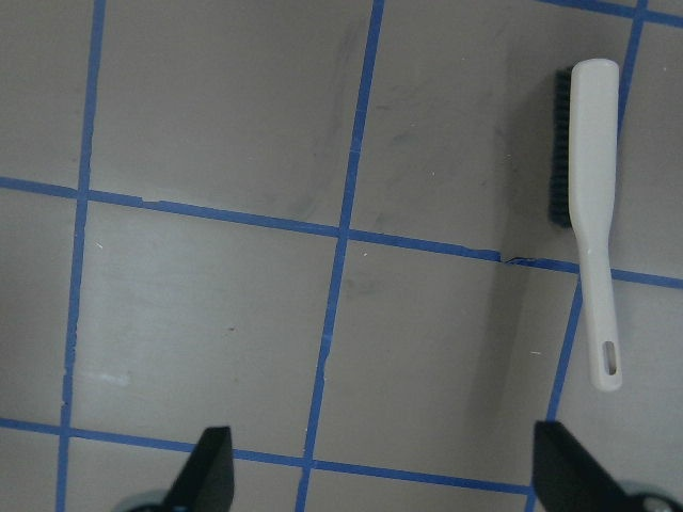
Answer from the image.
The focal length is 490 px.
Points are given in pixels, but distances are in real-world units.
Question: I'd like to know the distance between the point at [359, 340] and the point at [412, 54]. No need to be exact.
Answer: 274 mm

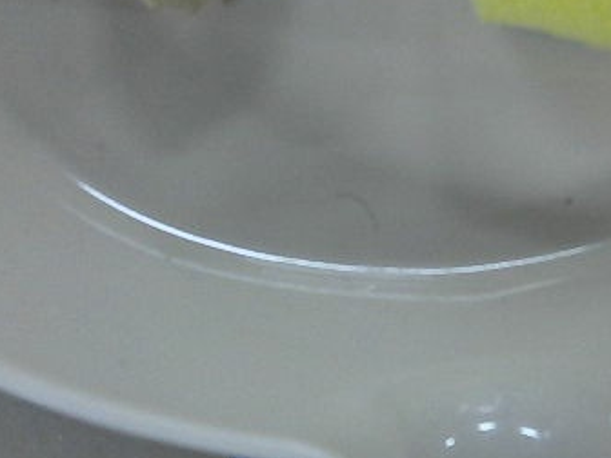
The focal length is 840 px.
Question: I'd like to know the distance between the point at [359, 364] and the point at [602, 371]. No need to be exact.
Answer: 42 mm

